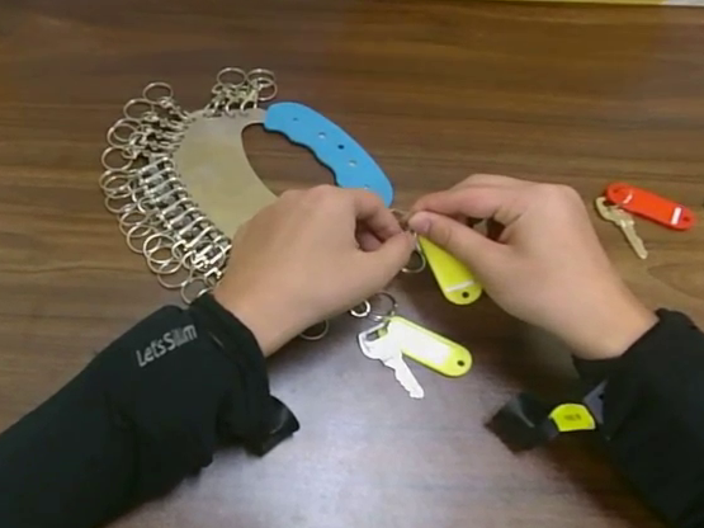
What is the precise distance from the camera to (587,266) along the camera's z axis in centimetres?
34.9

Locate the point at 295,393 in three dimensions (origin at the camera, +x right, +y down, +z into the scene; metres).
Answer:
(-0.033, 0.084, 0.386)

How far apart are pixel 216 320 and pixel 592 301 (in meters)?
0.182

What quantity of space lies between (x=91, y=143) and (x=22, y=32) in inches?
5.92

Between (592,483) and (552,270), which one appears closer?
(552,270)

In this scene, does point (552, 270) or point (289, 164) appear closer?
point (552, 270)

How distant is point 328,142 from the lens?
477 mm

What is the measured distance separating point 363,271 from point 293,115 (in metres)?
0.196

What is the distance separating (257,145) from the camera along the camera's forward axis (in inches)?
18.45

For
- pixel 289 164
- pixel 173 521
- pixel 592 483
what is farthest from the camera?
pixel 289 164

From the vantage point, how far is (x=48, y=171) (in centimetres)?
42.7

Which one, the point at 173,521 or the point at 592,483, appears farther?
the point at 592,483

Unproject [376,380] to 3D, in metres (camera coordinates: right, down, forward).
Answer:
(0.013, 0.077, 0.401)

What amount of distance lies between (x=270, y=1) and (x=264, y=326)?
36.8 centimetres

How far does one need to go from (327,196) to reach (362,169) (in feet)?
0.430

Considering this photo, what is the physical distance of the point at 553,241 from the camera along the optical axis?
0.347m

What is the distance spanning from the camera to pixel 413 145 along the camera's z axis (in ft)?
1.613

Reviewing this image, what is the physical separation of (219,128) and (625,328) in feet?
0.959

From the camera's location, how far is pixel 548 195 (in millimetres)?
353

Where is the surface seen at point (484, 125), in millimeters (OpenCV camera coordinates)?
(94, -114, 513)

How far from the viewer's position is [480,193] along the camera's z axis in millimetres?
372

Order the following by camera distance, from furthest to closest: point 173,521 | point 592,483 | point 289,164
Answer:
point 289,164 > point 592,483 > point 173,521

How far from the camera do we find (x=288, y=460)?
0.364m
